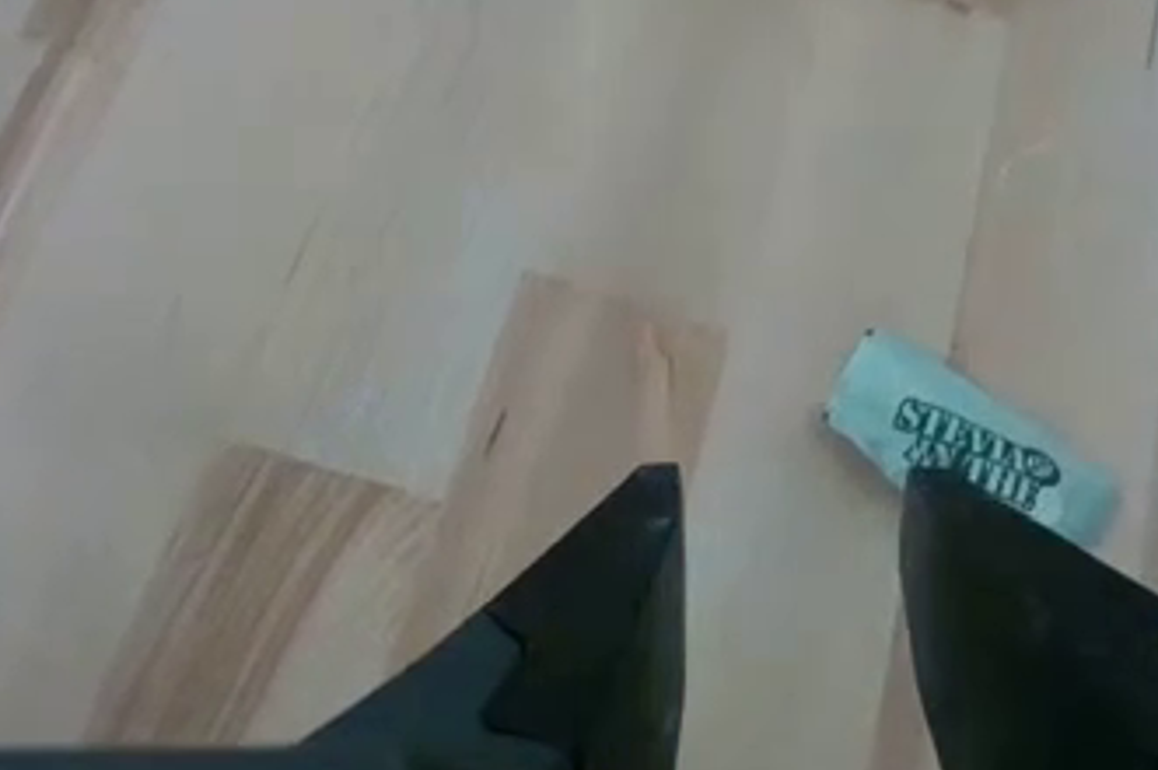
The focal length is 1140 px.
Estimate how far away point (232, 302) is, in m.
0.212
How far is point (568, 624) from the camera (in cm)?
7.3
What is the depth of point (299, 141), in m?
0.224
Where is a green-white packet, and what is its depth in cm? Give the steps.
Location: (914, 414)
Opposite edges: (840, 372), (1100, 538)
Size in the image = √((1100 − 840)² + (538 − 372)²) = 308 px
Real size ≈ 6.0 cm
Depth = focal length × real size ÷ size in the image = 1140 × 6.0 ÷ 308 = 22.2 cm
